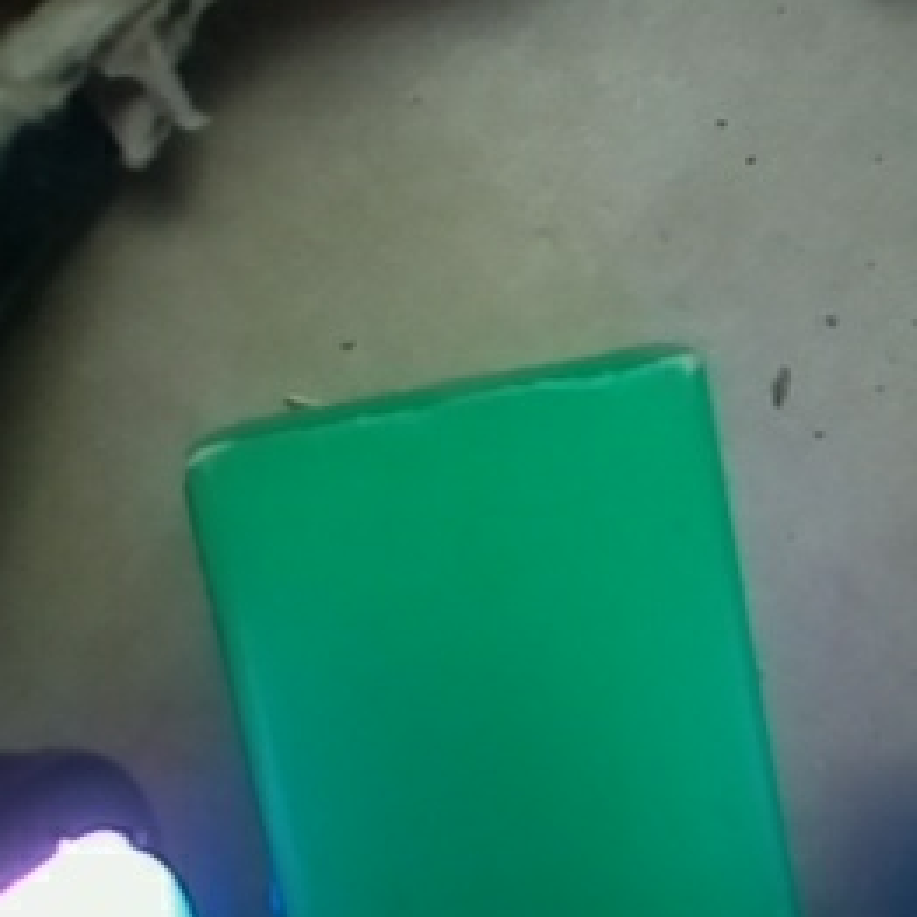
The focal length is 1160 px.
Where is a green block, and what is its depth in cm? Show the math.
Position in the image: (481, 614)
Opposite edges: (277, 875), (774, 789)
Size in pixels = √((774 - 277)² + (875 - 789)²) = 504 px
Real size ≈ 3.9 cm
Distance = focal length · real size / size in pixels = 1160 · 3.9 / 504 = 9.0 cm
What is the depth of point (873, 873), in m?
0.109
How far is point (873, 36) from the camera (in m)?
0.107
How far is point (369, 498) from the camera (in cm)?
8.8
